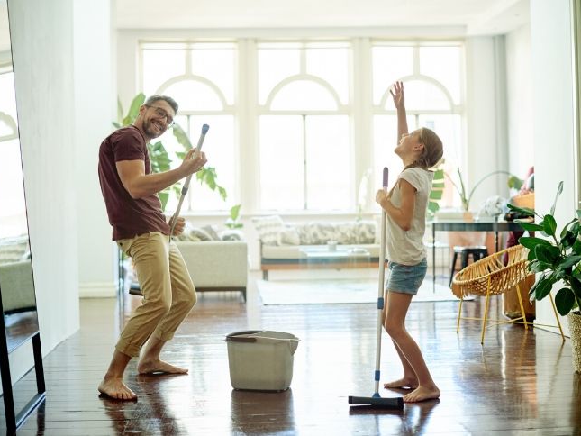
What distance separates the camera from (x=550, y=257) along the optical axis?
4.21 metres

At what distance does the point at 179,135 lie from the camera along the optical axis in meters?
8.94

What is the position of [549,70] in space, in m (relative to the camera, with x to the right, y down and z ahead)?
(1.83, -1.04, 5.52)

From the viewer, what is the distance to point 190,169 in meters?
3.57

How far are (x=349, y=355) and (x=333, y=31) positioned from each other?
326 inches

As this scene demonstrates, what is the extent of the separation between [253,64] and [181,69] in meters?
1.14

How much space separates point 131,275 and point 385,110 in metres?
4.80

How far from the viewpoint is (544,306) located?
569 cm

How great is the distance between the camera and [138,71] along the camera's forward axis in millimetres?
12100

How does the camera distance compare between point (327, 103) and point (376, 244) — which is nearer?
point (376, 244)

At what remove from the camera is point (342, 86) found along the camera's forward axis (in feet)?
40.9

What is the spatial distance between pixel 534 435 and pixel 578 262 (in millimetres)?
1529

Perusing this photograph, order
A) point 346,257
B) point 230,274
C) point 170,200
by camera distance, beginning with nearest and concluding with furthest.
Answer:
point 230,274 → point 346,257 → point 170,200

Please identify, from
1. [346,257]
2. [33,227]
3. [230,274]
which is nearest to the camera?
[33,227]

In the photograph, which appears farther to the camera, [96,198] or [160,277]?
[96,198]

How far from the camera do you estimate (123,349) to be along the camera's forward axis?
3.68 m

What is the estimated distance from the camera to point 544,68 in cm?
561

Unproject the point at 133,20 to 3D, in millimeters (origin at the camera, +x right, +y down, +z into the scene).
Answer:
(-2303, -2905, 11444)

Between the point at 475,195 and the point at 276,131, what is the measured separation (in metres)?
3.31

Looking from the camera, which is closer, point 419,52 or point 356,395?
point 356,395

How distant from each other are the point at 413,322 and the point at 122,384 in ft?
9.90

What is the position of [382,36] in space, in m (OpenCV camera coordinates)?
(1.44, -2.85, 12.28)

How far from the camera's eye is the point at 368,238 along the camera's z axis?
35.1ft
